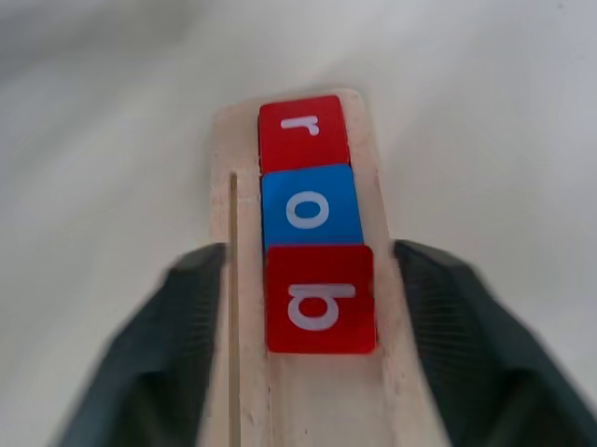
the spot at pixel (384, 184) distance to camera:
5.2 inches
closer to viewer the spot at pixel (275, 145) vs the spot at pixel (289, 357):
the spot at pixel (289, 357)
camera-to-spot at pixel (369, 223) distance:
4.8 inches
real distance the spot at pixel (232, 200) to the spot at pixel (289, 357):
2.3 inches
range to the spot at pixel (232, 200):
5.3 inches
